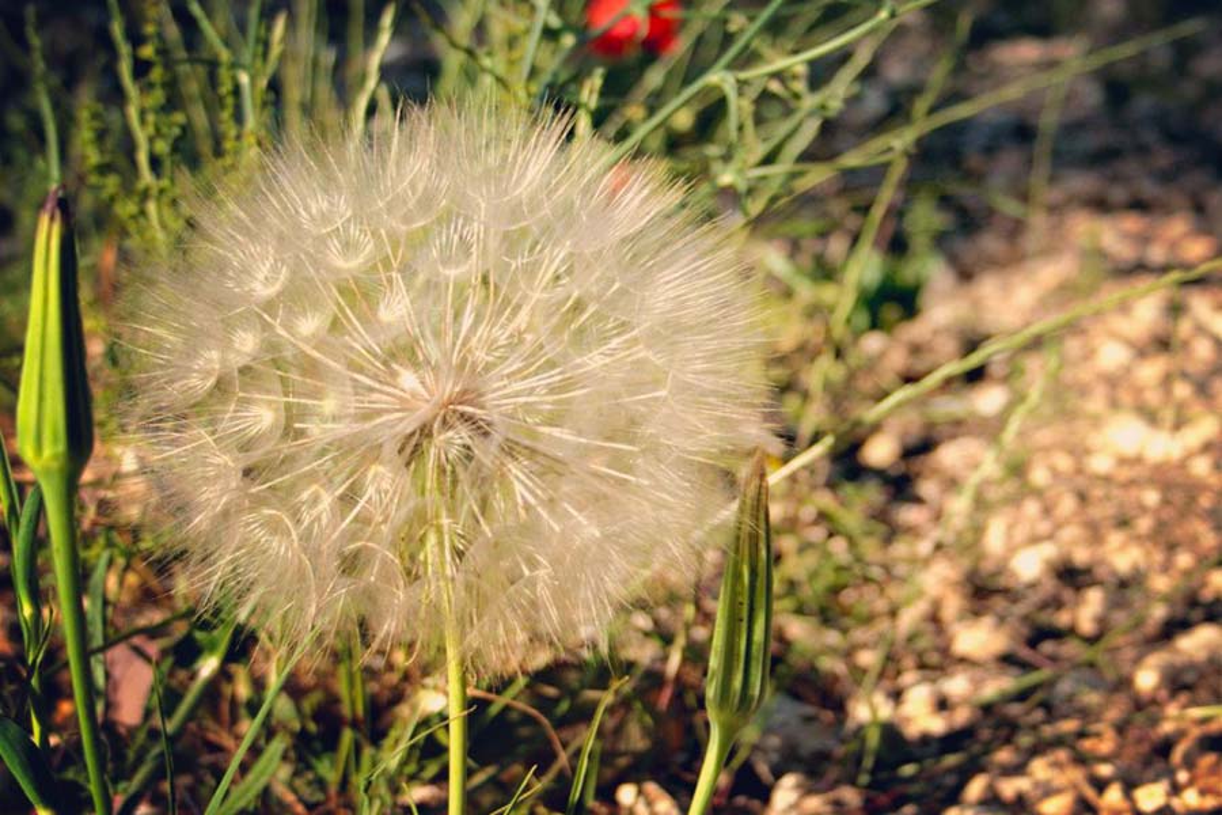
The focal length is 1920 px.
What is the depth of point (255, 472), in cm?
31.9
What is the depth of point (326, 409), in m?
0.317
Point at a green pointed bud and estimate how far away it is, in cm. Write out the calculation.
Position in the image: (54, 356)
Edges: (54, 190), (54, 476)
Span in the image = 476 - 190 = 286 px
True span ~ 3.9 cm
Depth = focal length * true span / span in the image = 1920 * 3.9 / 286 = 26.2 cm
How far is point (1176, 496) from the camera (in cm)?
46.7
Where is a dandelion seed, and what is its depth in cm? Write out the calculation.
Position in the image: (444, 385)
Edges: (129, 417), (759, 352)
Span in the image = sqrt((759 - 129)**2 + (417 - 352)**2) = 633 px
True span ~ 10.5 cm
Depth = focal length * true span / span in the image = 1920 * 10.5 / 633 = 31.8 cm
